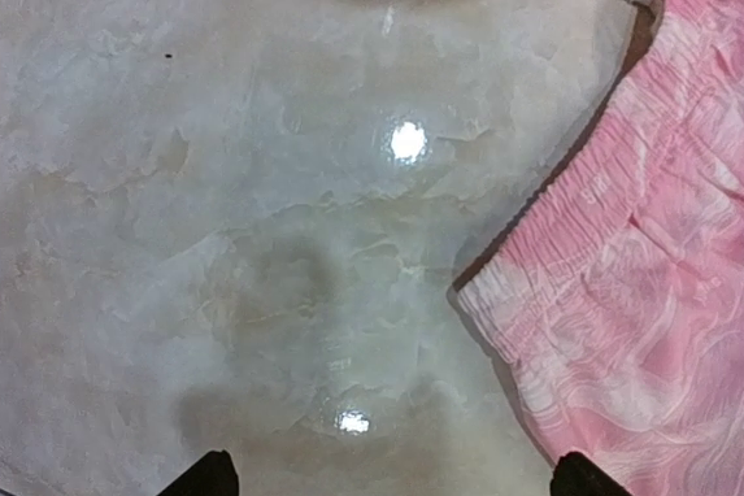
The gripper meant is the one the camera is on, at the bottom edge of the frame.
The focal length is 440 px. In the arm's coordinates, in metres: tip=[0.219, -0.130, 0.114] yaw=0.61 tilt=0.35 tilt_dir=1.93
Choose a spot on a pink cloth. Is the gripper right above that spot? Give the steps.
Pink cloth: pixel (643, 301)
Spot straight below the gripper: (372, 343)
Offset right in the image ≈ 0.130 m
Offset up in the image ≈ 0.020 m
Image right, in the arm's axes = (cos(yaw), sin(yaw)) = (cos(0.61), sin(0.61)) = (0.820, 0.573)
Image up, in the arm's axes = (-sin(yaw), cos(yaw)) = (-0.573, 0.820)
Move = offset right × image right + offset up × image up = 0.130 × (0.820, 0.573) + 0.020 × (-0.573, 0.820) = (0.095, 0.091) m
Goal = tip + move = (0.219, -0.130) + (0.095, 0.091) = (0.314, -0.039) m
Length of the move = √(0.095² + 0.091²) = 0.132 m
Lined up (within 0.02 m)? 0.132 ≥ 0.02, so no
